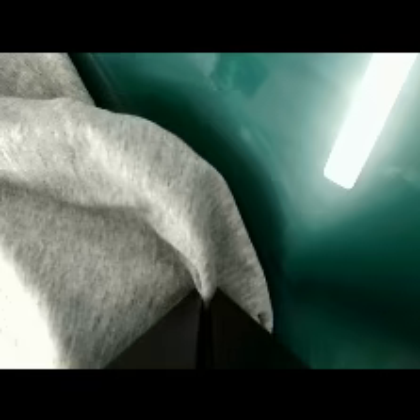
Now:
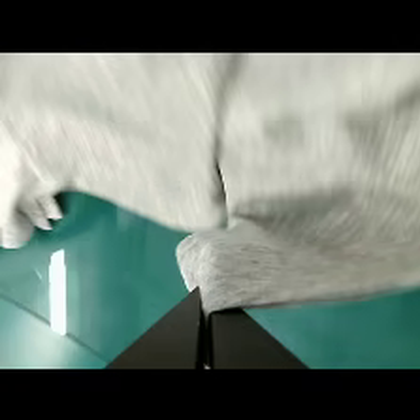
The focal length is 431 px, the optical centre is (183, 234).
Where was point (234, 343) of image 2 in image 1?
on the gripper
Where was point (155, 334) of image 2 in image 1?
on the gripper
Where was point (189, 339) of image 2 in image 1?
on the gripper
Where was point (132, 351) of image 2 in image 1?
on the gripper
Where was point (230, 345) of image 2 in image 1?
on the gripper
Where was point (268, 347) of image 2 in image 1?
on the gripper
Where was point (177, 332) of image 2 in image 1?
on the gripper
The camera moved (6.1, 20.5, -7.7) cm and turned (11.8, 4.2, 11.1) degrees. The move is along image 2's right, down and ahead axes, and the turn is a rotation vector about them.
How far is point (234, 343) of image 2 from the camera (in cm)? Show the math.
Same point in image 1: it moves with the camera, so can't triangulate
Depth by eye ≈ 11.9 cm
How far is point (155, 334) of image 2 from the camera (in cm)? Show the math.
Same point in image 1: it moves with the camera, so can't triangulate
Depth by eye ≈ 12.2 cm
